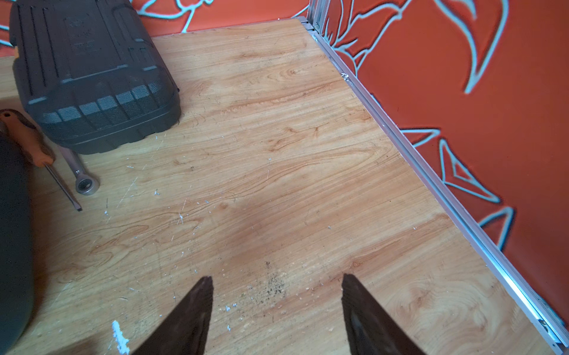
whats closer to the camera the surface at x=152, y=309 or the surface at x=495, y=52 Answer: The surface at x=152, y=309
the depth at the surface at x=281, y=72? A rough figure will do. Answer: 0.35 m
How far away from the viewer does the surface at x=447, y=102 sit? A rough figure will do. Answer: 0.30 m
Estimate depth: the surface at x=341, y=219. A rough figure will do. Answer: 0.24 m
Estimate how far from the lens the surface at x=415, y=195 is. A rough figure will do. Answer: 0.27 m
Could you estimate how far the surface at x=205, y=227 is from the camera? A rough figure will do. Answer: 0.22 m
